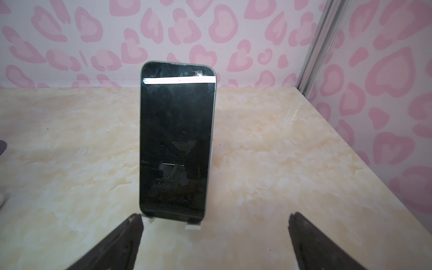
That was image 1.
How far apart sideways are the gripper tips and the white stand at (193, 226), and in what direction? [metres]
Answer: 0.021 meters left
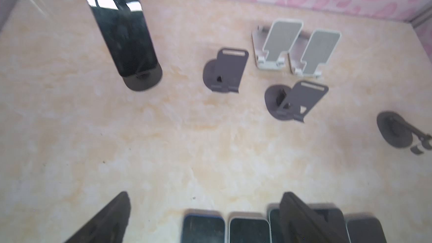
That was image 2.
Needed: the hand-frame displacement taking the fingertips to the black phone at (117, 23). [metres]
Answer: 0.132 meters left / 0.080 meters up / 0.227 meters forward
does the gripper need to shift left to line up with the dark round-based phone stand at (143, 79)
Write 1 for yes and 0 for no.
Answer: 1
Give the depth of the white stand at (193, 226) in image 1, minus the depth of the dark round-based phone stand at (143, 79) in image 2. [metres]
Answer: -0.200 meters
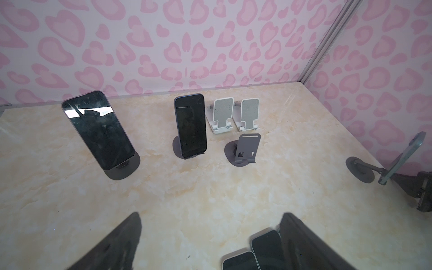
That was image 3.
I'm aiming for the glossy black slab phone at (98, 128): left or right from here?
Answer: left
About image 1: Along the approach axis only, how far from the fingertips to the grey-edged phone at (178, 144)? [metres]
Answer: 0.067 meters
